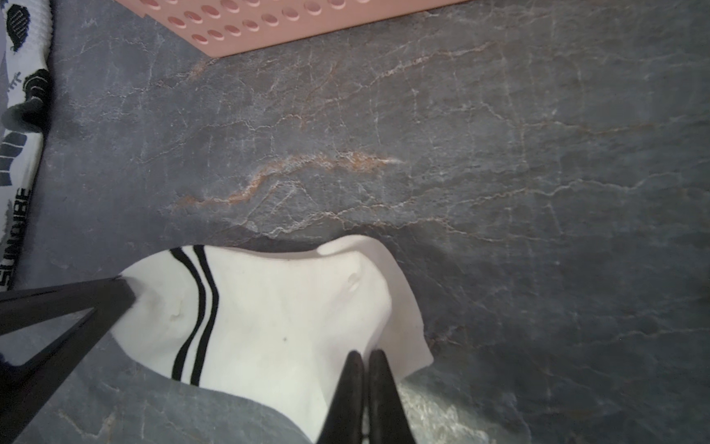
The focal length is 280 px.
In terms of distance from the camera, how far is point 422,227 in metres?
0.138

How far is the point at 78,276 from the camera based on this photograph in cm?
25.1

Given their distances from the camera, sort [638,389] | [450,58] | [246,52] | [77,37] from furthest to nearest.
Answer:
1. [77,37]
2. [246,52]
3. [450,58]
4. [638,389]

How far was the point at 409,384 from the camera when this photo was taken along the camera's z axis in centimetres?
13.3

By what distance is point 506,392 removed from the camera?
11.7 centimetres

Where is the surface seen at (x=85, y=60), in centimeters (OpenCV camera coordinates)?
(-28.3, -15.8, 29.1)

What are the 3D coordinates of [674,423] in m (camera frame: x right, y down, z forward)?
(0.113, 0.066, 0.097)

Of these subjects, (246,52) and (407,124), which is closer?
(407,124)

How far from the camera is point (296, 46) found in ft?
0.596

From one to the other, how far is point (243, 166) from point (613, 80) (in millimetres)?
201

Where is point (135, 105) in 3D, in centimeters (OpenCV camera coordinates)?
(-19.4, -9.6, 24.6)

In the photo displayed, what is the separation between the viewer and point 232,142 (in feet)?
0.639

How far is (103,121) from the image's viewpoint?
10.38 inches

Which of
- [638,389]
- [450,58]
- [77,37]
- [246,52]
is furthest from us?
[77,37]

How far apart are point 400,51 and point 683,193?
5.39 inches

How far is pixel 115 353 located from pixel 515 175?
11.60 inches

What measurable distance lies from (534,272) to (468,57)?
102 millimetres

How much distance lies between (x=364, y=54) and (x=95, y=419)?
31.2cm

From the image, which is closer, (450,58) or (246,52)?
(450,58)

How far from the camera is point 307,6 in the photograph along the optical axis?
0.150 metres

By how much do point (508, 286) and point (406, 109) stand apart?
0.096 meters

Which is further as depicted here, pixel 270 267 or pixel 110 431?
pixel 110 431

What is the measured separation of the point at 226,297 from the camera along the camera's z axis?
16.2 cm
